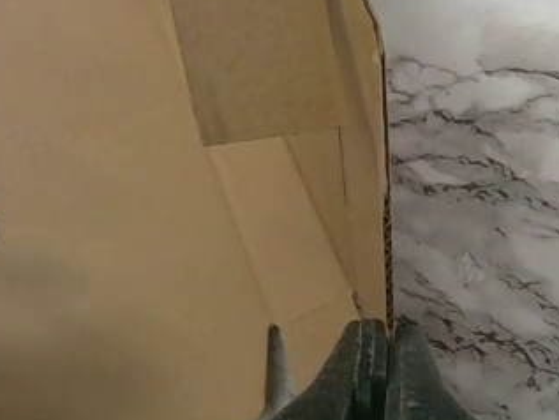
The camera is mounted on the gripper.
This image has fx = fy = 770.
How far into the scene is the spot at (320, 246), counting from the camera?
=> 0.260 m.
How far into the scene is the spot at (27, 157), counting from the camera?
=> 0.330 m.
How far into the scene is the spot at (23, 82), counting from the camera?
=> 0.348 m.
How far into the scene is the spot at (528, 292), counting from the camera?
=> 0.219 m.
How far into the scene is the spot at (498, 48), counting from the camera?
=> 0.256 m.
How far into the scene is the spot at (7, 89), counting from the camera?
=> 0.349 m.
